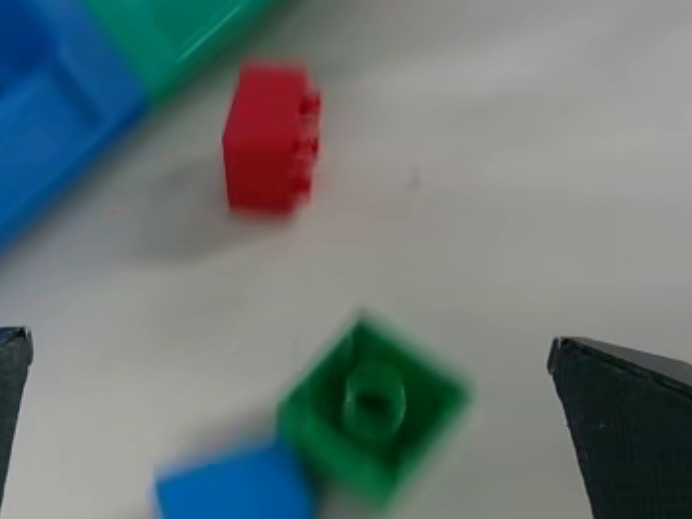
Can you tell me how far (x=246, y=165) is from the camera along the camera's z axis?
0.681 ft

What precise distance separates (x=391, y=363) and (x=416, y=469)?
2.4 centimetres

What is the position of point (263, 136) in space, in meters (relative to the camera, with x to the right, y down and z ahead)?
(-0.022, -0.032, 0.202)

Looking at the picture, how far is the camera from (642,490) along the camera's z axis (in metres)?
0.086

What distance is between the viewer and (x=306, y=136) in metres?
0.213

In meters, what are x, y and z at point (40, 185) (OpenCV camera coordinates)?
(-0.076, -0.019, 0.186)

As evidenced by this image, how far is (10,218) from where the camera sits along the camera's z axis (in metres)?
0.180

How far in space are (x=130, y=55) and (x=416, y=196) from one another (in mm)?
87

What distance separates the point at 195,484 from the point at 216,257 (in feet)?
0.235

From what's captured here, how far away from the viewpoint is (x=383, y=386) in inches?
6.66

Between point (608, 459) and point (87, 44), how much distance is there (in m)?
0.163

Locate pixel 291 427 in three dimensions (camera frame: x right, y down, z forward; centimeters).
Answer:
(-1.2, 3.7, 16.7)

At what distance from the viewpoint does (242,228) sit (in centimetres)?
21.9

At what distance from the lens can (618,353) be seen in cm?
9.8

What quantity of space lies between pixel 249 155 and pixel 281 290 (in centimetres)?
3.7

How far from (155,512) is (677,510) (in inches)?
4.73

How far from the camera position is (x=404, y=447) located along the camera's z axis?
0.165 m

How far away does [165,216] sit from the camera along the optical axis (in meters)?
0.221
